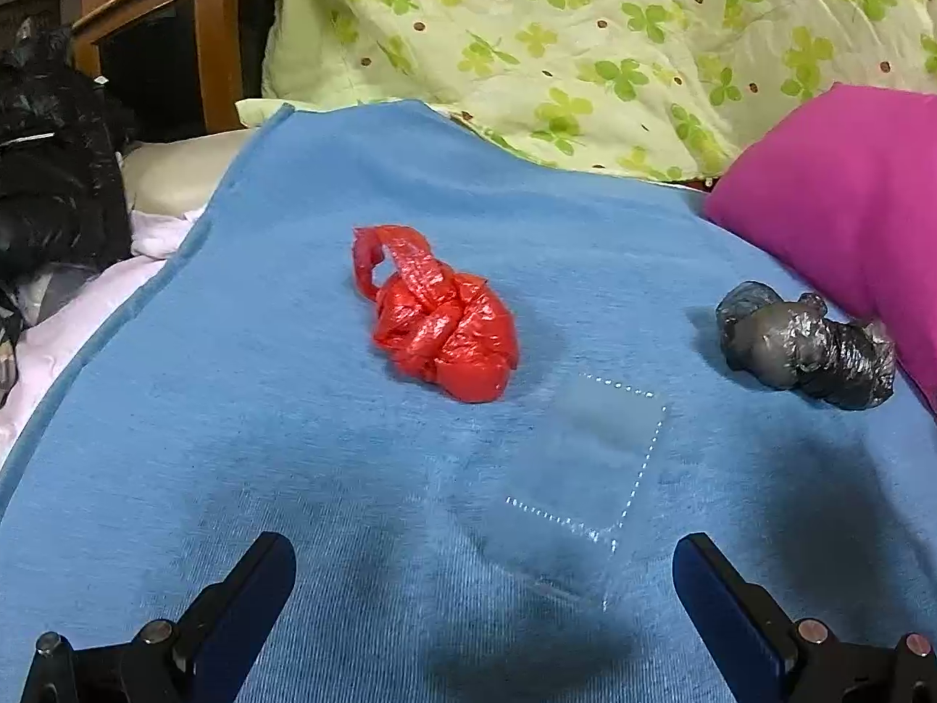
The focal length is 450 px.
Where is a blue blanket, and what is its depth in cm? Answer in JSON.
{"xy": [419, 701], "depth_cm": 12.0}
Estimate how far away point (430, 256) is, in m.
0.202
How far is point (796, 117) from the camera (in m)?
0.328
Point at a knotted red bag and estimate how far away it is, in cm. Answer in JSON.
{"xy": [443, 328], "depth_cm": 20.2}
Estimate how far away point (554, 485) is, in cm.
13.8
